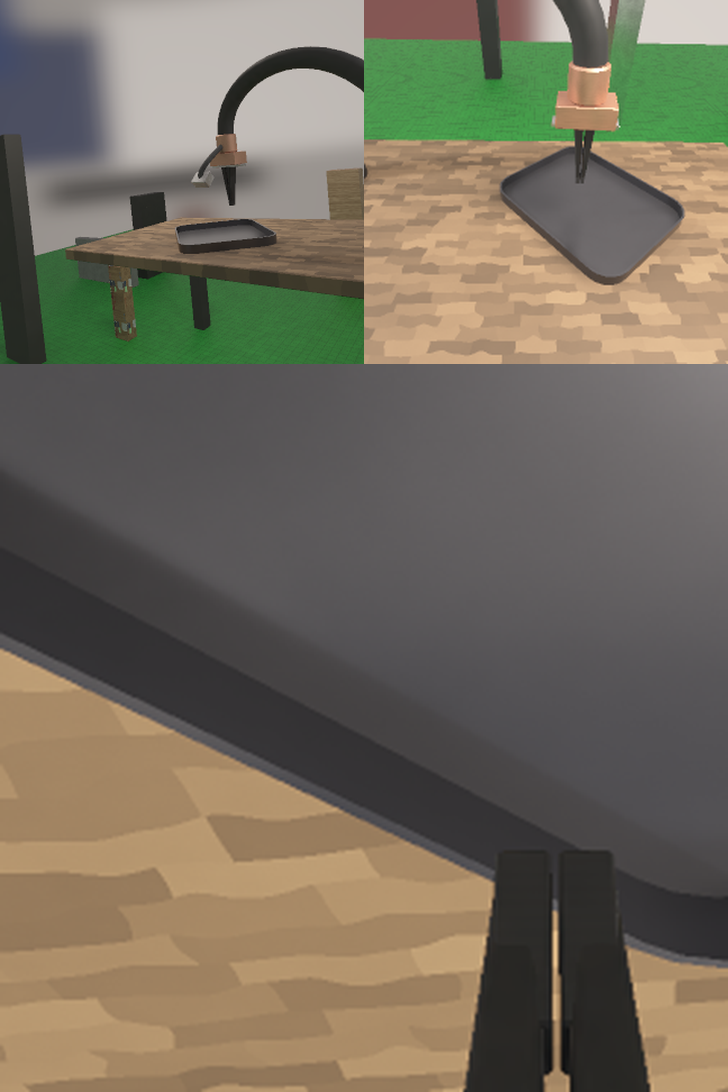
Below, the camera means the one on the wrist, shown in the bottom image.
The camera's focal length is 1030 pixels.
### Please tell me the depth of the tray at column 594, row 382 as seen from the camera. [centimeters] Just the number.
16.3

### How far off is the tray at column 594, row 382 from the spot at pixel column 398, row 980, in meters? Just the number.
0.208

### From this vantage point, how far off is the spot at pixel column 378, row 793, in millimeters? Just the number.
227

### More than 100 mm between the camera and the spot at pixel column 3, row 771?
Yes.

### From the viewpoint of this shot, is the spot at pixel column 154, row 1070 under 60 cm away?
Yes.

